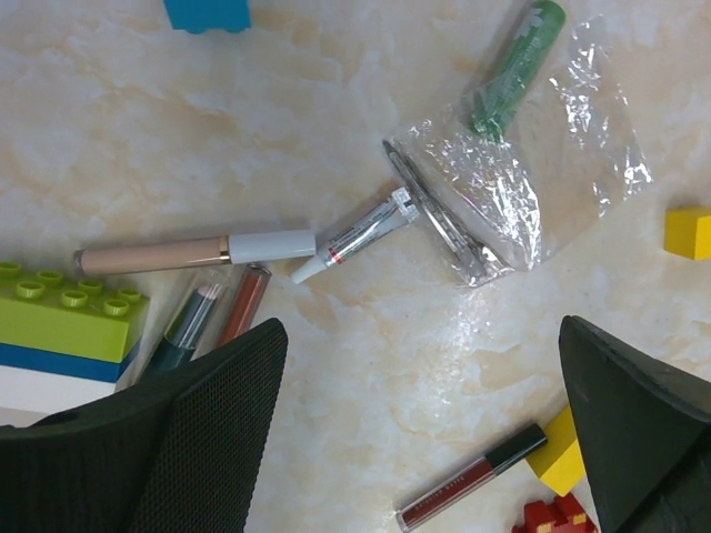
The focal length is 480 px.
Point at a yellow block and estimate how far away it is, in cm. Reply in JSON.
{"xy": [700, 227], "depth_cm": 26.4}
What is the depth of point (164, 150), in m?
0.214
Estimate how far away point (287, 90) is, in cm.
22.0
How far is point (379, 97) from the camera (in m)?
0.230
